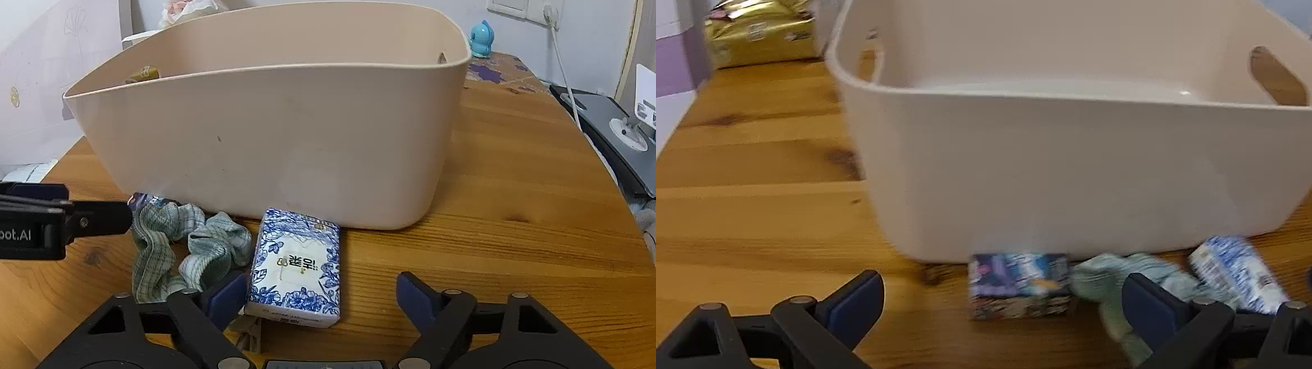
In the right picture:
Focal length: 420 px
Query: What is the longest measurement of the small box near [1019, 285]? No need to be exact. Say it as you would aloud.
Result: Two inches.
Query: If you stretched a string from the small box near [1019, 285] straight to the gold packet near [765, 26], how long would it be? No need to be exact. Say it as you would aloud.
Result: Fourteen inches.
